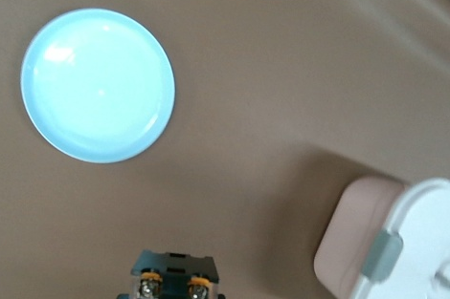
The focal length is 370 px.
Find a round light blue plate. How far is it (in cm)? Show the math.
Position in the image: (98, 86)
Edges: (41, 29), (153, 141)
Span in pixels = sqrt((153 - 41)^2 + (141 - 29)^2) = 158 px
Real span: about 18.7 cm
Depth = focal length * real span / span in pixels = 370 * 18.7 / 158 = 43.8 cm
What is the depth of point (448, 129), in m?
0.634
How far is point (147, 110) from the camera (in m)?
0.489
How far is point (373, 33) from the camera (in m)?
0.555
